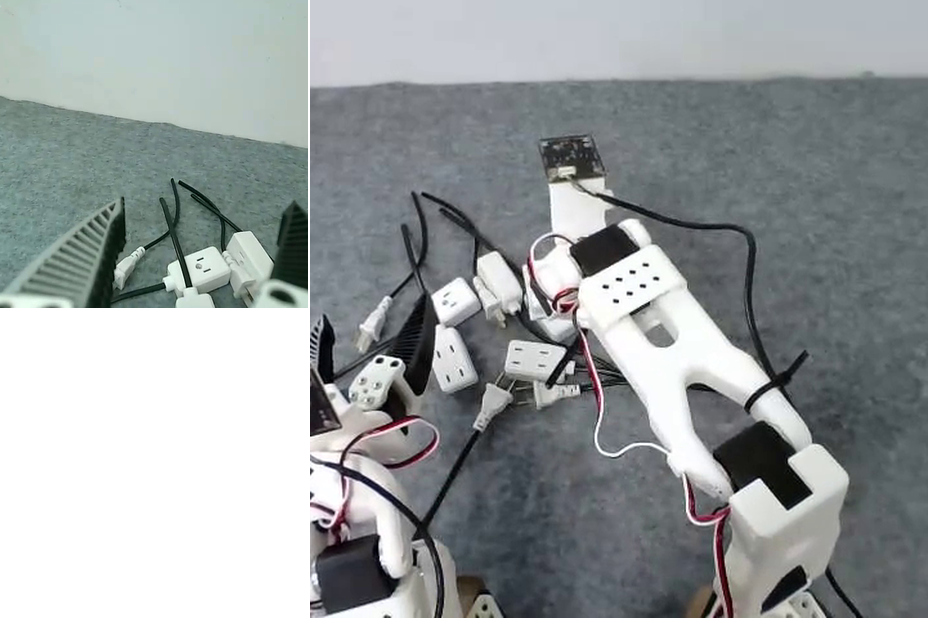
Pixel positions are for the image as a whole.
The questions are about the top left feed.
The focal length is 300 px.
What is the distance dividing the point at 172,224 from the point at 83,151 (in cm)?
14.9

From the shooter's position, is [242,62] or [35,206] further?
[242,62]

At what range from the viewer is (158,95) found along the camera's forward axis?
1.482ft

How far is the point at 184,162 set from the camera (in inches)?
14.00

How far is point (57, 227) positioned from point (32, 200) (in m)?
0.05

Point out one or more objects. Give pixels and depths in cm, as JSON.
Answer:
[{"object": "loose plug", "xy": [127, 262], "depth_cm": 24.4}]

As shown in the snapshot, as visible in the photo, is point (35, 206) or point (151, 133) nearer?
point (35, 206)

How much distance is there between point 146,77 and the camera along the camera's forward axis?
0.44 m

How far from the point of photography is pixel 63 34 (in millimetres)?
441

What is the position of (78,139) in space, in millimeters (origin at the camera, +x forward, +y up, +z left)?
(385, 18, 97)

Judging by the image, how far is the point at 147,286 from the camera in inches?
9.44

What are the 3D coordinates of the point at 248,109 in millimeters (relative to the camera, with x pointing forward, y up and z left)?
(430, 63, -136)

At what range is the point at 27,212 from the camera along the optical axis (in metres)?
0.29

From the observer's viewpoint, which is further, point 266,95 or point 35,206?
point 266,95

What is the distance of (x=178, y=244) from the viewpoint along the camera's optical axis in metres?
0.26

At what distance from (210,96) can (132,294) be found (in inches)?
11.58

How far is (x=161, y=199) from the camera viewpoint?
0.31 meters

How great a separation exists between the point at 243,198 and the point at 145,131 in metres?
0.16
